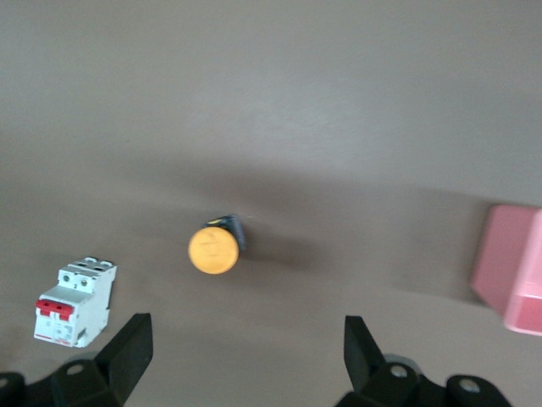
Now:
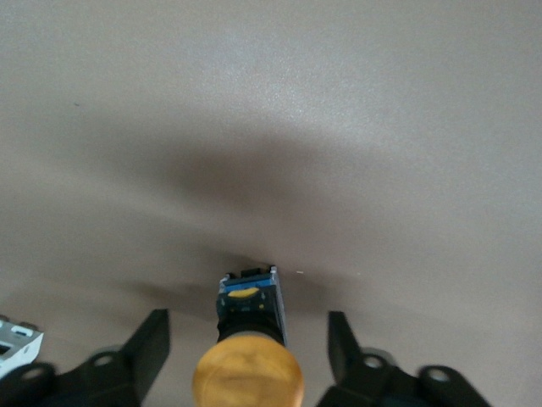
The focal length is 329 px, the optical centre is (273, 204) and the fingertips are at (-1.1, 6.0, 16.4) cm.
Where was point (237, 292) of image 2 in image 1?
[212, 223]
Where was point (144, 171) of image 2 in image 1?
[168, 184]
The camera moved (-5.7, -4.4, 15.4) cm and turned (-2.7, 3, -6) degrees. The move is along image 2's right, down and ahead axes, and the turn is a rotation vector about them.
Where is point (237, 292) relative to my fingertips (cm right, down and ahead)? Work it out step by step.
Match in image 1: (212, 223)
Lens distortion: small
Corrected for the turn = (212, 223) rotated by (2.7, -3, 6) degrees = (193, 200)
Shift in y = 200 - 292 = -92 px
Pixels from centre = 200 - 204 = -4 px
Depth = (focal length * move down - pixels from centre * move ahead) / shift = (329 * (-4.4) - (-4) * 15.4) / (-92) = (-1447.6 - (-61.6)) / (-92) = -1386 / (-92) = 15.1 cm
Right of the camera = (x - centre x) * depth / focal length = (237 - 273) * 15.1 / 329 = -1.7 cm
Down from the camera = (y - centre y) * depth / focal length = (292 - 204) * 15.1 / 329 = 4.0 cm
Offset = (right, down, depth) - fingertips = (-1.7, 4.0, 15.1) - (-1.1, 6.0, 16.4) = (-0.6, -2.0, -1.3) cm
Between the fingers? no
